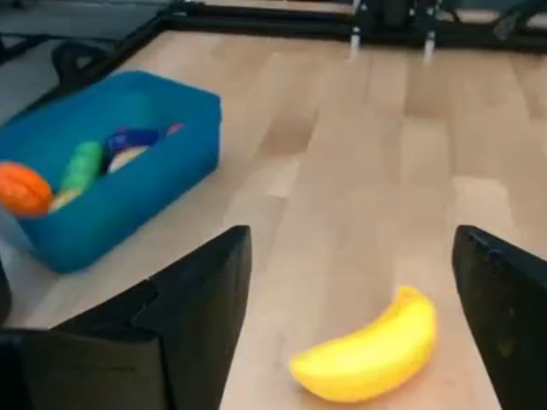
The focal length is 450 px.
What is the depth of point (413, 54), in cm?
63.1
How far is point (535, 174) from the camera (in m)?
0.412
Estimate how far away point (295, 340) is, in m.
0.277
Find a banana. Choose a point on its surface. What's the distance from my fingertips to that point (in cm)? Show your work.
Where the fingertips would meet: at (356, 249), depth ≈ 11.0 cm
Banana: at (369, 348), depth ≈ 23.9 cm
Ahead = object depth − fingertip depth = 23.9 − 11.0 = 12.9 cm
Right of the fingertips ≈ 1.9 cm
Down from the fingertips ≈ 7.7 cm
Straight-line distance = √(ahead² + right² + down²) = √(12.9² + 1.9² + 7.7²) = 15.1 cm
